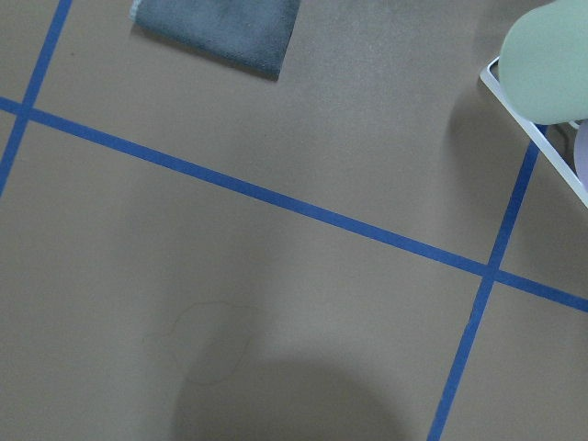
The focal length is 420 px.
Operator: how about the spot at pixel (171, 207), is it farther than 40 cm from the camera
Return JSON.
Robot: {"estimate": false}
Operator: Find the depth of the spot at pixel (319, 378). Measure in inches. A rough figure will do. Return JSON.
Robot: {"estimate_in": 13}
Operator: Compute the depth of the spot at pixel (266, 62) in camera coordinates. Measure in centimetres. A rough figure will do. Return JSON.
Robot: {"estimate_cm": 33}
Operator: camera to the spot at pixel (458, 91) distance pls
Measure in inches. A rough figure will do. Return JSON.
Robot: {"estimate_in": 14}
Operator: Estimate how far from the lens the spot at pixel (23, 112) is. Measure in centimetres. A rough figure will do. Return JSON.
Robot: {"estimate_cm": 34}
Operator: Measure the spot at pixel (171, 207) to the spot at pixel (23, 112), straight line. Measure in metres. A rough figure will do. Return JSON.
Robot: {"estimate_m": 0.14}
